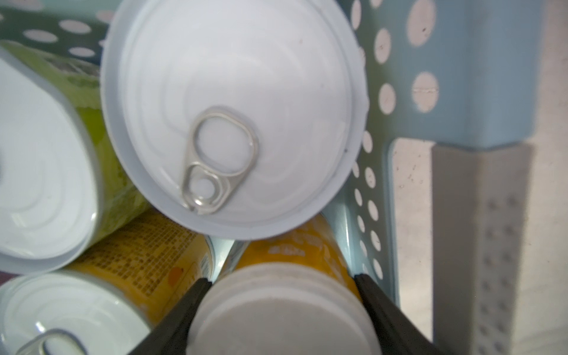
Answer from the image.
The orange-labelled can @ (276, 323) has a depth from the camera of 5.6 centimeters.
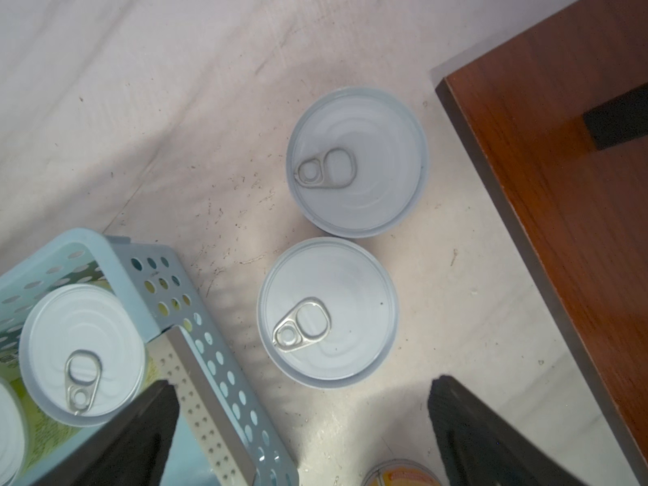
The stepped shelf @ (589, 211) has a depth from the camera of 19.3 centimeters.
